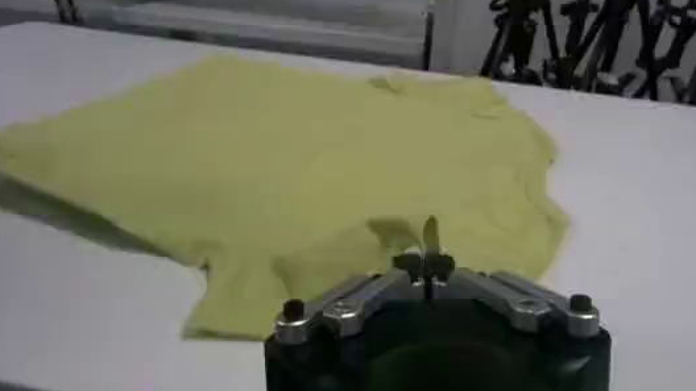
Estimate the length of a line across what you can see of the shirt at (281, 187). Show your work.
Actual span ≈ 44.5 cm
Endpoints: (102, 227), (543, 129)
Span in pixels = sqrt((543 - 102)^2 + (227 - 129)^2) = 452 px
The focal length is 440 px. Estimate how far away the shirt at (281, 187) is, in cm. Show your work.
Depth = focal length * actual span / span in pixels = 440 * 44.5 / 452 = 43.3 cm
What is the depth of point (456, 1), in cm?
153.2
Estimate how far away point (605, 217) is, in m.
0.377
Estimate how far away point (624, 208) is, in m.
0.393
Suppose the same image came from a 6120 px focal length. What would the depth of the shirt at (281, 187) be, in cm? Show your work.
Depth = focal length * actual span / span in pixels = 6120 * 44.5 / 452 = 602.5 cm
